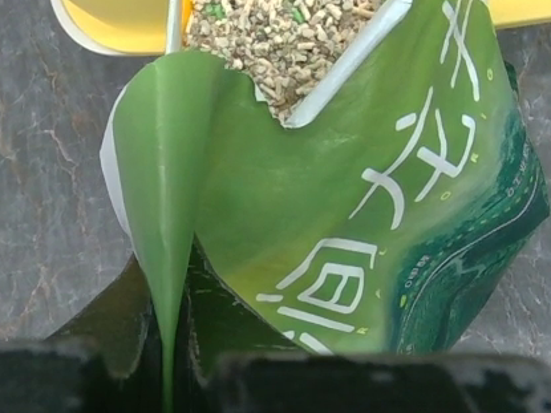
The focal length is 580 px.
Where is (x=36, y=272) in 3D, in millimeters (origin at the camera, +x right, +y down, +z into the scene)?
(-204, 58, 470)

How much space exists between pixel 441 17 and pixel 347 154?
1.68 inches

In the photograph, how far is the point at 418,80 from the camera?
15.8 centimetres

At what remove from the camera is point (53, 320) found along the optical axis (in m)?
0.467

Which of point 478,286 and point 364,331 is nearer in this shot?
point 364,331

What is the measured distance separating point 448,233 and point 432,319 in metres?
0.052

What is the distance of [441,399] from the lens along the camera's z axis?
0.114 ft

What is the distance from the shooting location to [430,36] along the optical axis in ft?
0.502

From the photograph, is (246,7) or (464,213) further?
(464,213)

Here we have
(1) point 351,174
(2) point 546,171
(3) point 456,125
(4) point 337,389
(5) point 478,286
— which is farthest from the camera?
(2) point 546,171

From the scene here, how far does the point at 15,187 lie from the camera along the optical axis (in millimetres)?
473

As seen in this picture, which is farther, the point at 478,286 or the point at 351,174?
the point at 478,286

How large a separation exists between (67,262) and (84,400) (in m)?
0.455

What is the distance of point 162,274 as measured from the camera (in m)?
0.093

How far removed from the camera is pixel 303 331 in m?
0.181

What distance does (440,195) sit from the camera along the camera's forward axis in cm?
18.9

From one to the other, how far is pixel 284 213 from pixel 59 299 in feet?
1.225

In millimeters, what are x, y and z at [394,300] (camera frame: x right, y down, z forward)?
(39, 32, 208)

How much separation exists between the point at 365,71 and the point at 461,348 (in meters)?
0.256

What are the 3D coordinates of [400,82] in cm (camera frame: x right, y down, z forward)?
(3.1, -3.2, 15.2)

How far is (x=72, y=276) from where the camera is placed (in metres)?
0.457

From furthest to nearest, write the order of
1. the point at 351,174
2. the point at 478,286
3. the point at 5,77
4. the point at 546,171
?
1. the point at 5,77
2. the point at 546,171
3. the point at 478,286
4. the point at 351,174

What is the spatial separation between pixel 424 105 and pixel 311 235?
0.156ft
